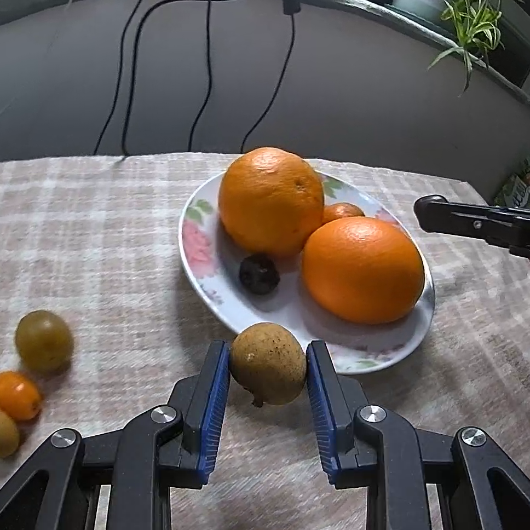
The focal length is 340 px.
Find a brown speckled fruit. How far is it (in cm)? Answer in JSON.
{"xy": [268, 359], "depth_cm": 10.6}
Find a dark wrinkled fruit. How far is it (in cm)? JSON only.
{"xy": [259, 273], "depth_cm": 19.9}
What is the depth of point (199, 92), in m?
0.390
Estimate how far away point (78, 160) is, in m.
0.262
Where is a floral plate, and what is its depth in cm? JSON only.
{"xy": [199, 229], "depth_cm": 20.6}
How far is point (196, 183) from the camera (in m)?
0.280
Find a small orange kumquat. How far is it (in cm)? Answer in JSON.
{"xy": [16, 395], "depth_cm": 11.7}
